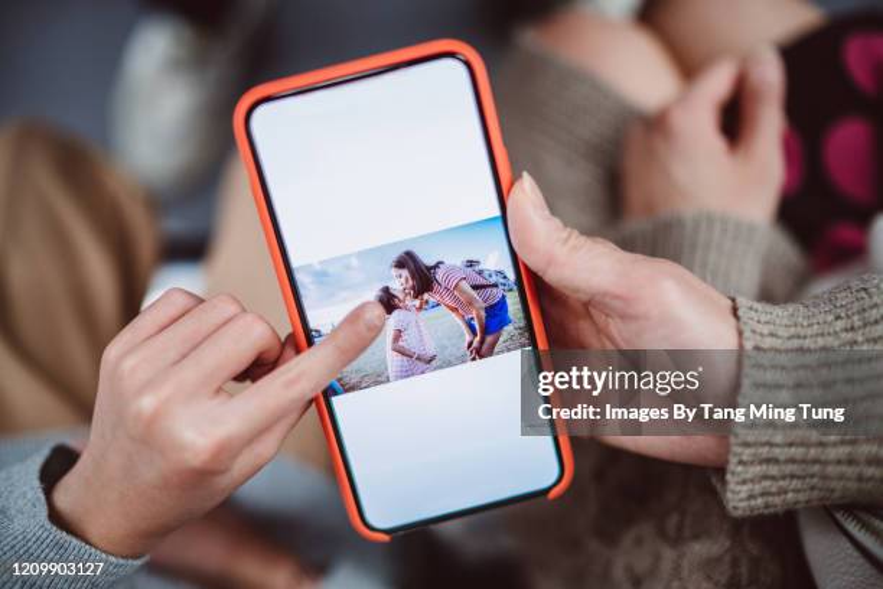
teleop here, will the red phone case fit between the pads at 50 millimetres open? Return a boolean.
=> False
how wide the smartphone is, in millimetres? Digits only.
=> 77
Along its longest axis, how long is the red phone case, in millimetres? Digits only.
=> 155
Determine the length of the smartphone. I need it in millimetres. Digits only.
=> 156
